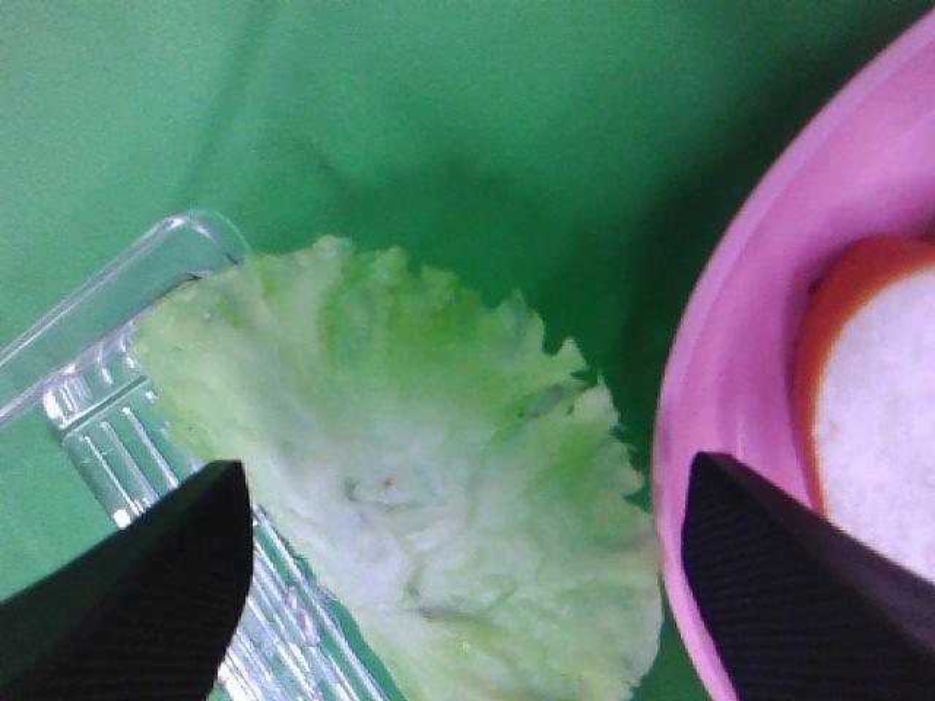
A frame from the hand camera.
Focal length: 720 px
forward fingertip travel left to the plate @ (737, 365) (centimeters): 2.4
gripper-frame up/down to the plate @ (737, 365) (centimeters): up by 1.5
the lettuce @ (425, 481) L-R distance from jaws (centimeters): left by 0.7
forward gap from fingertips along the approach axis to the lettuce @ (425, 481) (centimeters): 1.0
